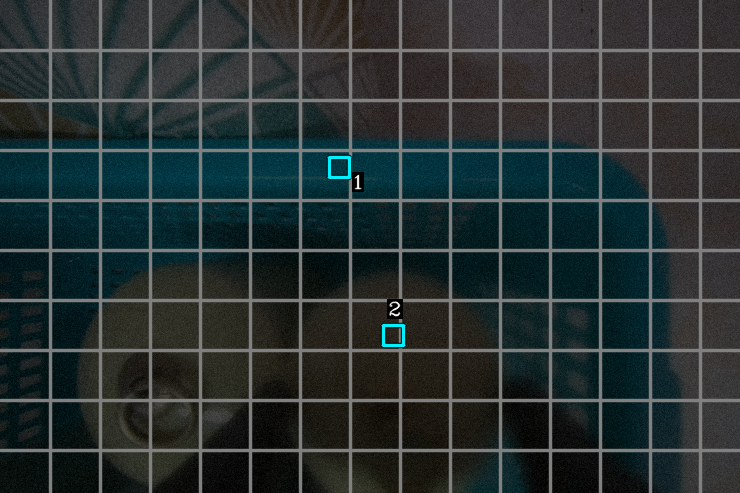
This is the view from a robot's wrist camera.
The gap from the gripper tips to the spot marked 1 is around 75 millimetres.
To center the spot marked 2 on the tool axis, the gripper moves 0 millimetres to the left and 21 millimetres up.
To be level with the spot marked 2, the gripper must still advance 8 millimetres.
